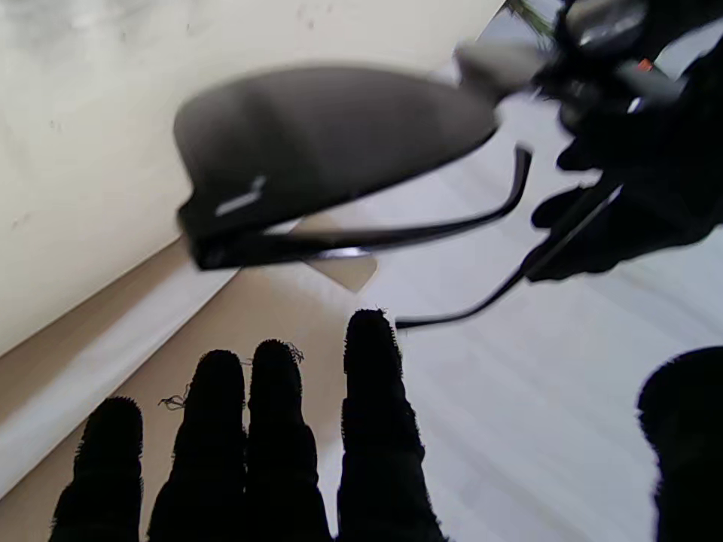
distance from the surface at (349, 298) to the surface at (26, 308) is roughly 13.1 in
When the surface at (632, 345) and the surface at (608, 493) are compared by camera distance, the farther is the surface at (632, 345).
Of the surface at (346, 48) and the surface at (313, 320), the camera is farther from the surface at (313, 320).
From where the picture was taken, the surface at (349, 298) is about 20.1 in away.
